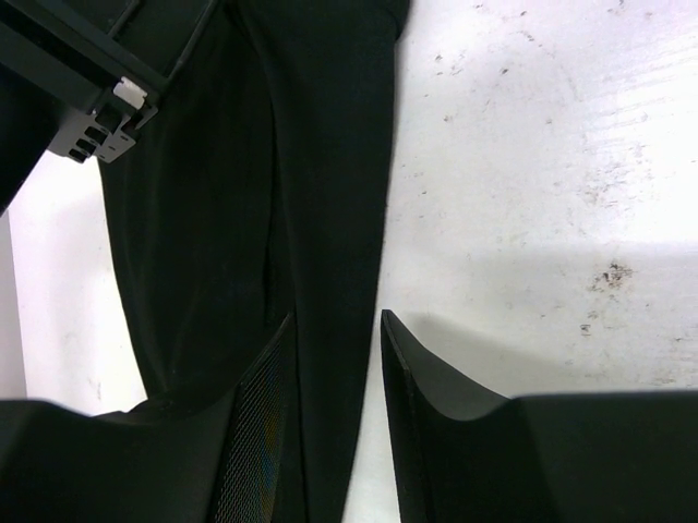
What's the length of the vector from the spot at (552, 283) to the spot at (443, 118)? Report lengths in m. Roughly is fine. 0.07 meters
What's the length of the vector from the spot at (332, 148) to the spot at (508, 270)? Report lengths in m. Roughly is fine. 0.09 meters
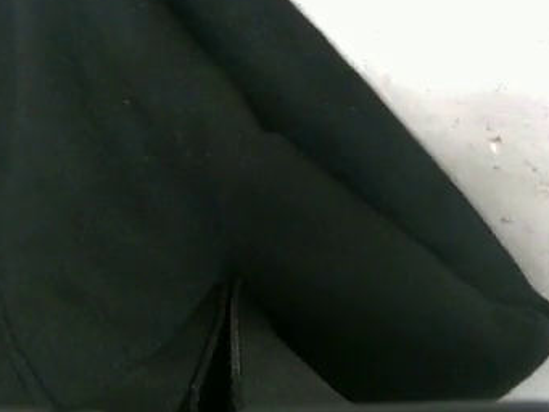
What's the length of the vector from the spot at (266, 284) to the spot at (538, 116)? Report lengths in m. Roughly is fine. 0.06 meters
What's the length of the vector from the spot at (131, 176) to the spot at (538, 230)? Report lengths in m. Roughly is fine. 0.09 meters
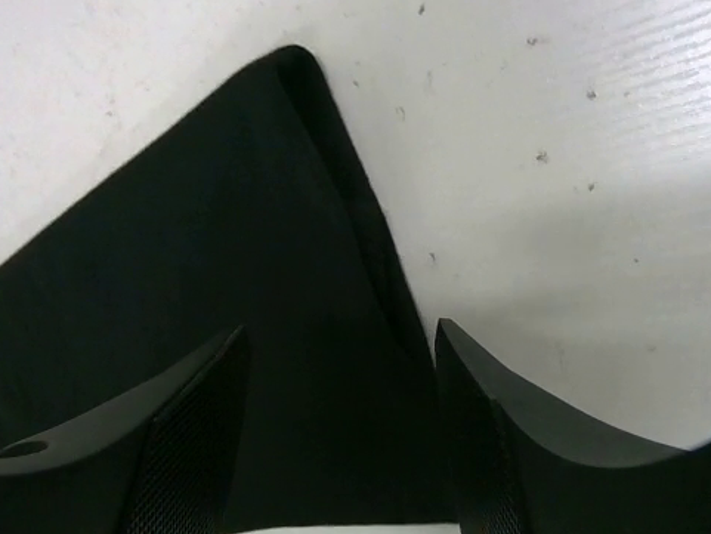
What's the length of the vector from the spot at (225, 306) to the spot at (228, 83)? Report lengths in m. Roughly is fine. 0.08 meters
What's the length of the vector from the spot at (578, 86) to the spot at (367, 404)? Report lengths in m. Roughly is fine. 0.12 meters
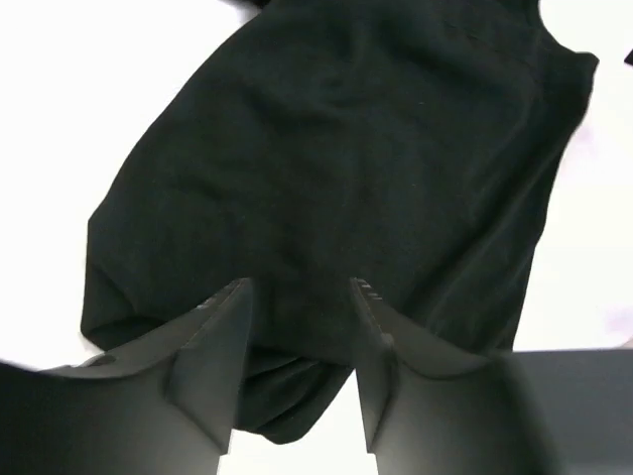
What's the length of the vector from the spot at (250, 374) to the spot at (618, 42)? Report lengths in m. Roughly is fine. 0.33 meters
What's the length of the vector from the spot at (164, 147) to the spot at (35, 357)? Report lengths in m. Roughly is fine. 0.10 meters
